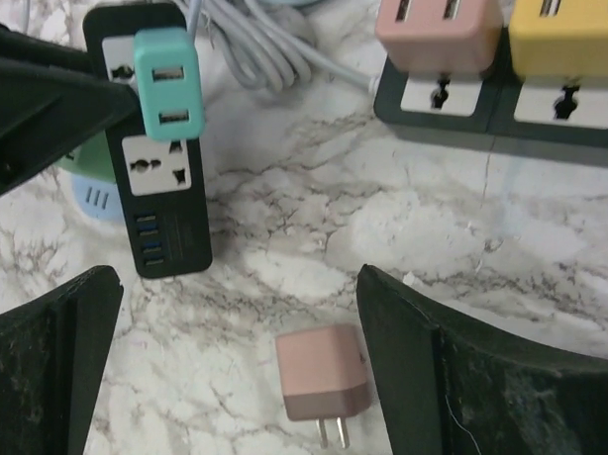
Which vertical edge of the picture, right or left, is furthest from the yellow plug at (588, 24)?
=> Left.
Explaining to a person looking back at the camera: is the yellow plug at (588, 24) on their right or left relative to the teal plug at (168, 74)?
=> Left.
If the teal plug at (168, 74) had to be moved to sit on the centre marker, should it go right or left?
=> Right.
